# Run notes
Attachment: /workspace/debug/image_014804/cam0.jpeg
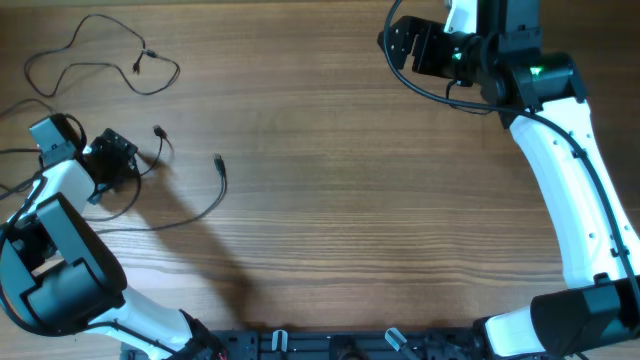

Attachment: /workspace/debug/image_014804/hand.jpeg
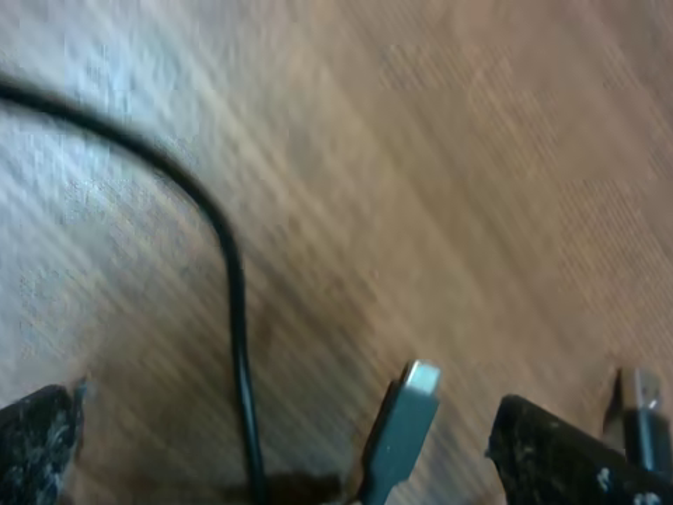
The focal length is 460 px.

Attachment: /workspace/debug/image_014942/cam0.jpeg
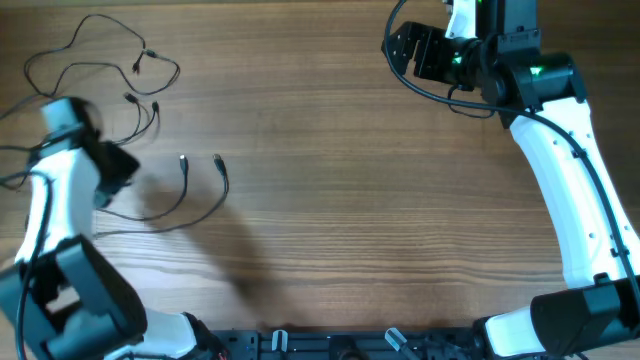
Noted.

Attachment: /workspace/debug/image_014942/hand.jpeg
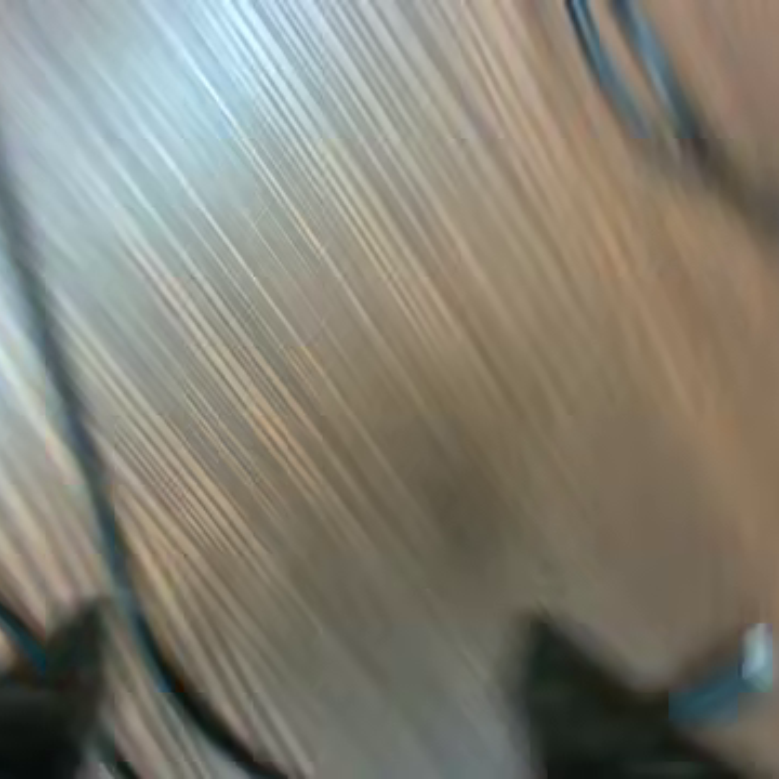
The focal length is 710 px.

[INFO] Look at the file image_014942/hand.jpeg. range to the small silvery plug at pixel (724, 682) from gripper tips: 14.6 cm.
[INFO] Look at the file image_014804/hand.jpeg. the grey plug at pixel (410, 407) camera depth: 12.1 cm.
